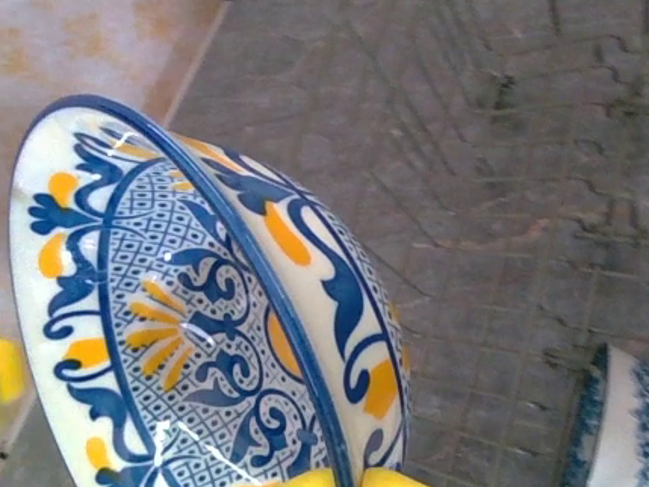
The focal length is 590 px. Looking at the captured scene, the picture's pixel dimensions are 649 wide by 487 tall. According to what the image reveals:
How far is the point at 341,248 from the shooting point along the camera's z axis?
10.6 cm

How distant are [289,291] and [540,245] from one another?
395 mm

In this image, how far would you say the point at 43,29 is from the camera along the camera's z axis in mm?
652

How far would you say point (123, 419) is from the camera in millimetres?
167

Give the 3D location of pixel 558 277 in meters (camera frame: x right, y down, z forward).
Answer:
(0.174, 0.025, 0.428)

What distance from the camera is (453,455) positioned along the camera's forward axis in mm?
416

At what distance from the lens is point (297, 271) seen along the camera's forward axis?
0.091 metres

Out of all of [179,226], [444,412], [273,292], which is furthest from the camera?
[444,412]

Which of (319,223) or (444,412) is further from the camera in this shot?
(444,412)

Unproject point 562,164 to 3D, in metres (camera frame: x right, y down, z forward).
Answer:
(0.187, -0.063, 0.459)

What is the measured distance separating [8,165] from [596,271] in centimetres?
59.3

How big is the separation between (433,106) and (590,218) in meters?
0.180

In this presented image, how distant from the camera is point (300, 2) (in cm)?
67.9

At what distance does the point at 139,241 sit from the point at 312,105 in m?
0.471

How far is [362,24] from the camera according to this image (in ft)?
2.030

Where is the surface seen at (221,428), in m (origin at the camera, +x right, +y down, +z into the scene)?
(-0.028, 0.051, 0.163)

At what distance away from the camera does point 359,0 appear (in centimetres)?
63.4

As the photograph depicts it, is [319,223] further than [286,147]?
No

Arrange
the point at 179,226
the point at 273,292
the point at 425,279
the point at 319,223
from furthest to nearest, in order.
the point at 425,279 → the point at 179,226 → the point at 319,223 → the point at 273,292

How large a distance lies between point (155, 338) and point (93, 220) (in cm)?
3.7

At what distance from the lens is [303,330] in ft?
0.279

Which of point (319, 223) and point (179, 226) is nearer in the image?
point (319, 223)

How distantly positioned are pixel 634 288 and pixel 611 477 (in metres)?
0.182
